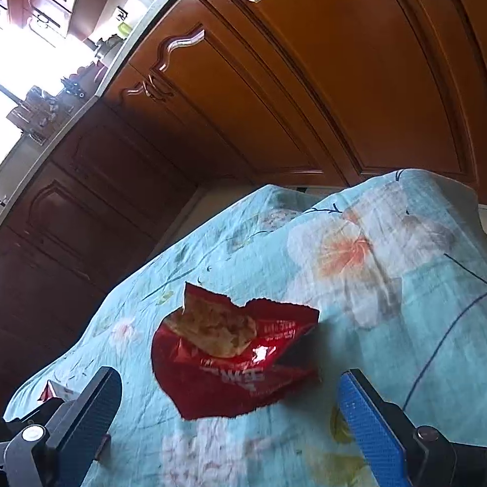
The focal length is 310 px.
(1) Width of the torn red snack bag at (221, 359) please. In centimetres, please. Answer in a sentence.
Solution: A gripper closing on the torn red snack bag at (221, 359) needs an opening of about 5.2cm.
